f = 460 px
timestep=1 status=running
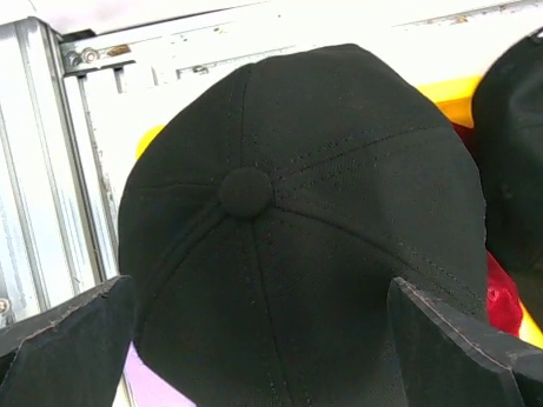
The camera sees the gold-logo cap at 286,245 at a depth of 14.6 centimetres.
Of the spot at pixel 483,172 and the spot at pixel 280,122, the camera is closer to the spot at pixel 280,122.
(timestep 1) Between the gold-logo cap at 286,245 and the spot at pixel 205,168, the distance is 3.7 centimetres.
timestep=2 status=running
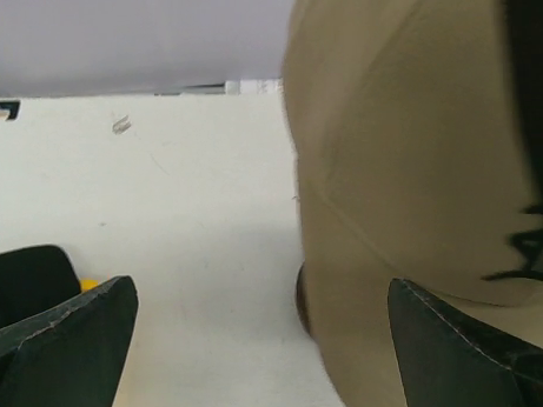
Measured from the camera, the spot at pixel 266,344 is 51.6 centimetres away.
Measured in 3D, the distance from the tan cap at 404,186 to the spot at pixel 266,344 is 39.3 centimetres.
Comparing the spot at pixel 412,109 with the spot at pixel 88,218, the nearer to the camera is the spot at pixel 412,109.
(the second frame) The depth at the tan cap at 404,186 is 16.4 centimetres.
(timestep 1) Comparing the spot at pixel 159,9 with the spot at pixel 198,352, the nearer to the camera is the spot at pixel 198,352.
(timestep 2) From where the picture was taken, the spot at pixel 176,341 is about 52.0 centimetres away.
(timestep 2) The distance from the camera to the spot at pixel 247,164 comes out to 62.6 centimetres.
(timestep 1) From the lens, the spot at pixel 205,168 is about 15.4 centimetres away.
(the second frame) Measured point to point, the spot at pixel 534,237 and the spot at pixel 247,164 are 49.4 centimetres apart.
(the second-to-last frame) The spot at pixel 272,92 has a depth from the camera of 16.3 centimetres.
